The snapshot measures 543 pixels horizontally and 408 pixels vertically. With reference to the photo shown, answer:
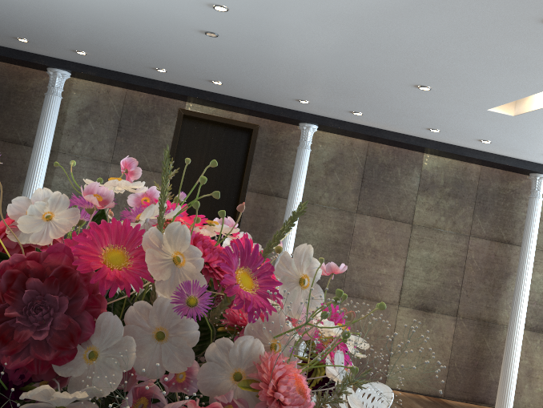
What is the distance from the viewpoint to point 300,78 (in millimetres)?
6606

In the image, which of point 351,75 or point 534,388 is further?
point 534,388

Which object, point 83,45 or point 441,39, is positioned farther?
point 83,45

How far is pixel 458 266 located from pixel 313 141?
237 centimetres

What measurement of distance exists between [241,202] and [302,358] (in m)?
7.64

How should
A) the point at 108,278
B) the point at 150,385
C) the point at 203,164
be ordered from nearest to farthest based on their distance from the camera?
1. the point at 108,278
2. the point at 150,385
3. the point at 203,164

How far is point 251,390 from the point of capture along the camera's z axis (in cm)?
60

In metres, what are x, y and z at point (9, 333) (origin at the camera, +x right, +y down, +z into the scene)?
(-0.21, 0.10, 0.56)

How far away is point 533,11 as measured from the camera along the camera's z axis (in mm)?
4065

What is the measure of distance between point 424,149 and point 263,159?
1924 millimetres

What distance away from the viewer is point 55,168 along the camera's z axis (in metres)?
8.10

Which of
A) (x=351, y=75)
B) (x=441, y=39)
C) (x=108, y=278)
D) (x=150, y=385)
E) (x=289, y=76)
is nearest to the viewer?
(x=108, y=278)

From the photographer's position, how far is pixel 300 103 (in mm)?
7760

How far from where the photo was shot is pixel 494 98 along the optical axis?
611 centimetres

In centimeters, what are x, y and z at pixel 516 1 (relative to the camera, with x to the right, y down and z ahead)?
(136, -112, 396)

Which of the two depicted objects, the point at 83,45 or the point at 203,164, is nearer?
the point at 83,45

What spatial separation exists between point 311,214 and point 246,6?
13.5 ft

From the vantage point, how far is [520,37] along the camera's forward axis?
4517 millimetres

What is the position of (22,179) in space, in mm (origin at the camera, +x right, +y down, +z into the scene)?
(-2866, -284, 8030)

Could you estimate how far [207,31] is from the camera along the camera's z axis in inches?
222

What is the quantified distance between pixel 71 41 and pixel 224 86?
169cm

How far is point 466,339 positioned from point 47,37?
237 inches

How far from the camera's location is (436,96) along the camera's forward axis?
20.9 ft
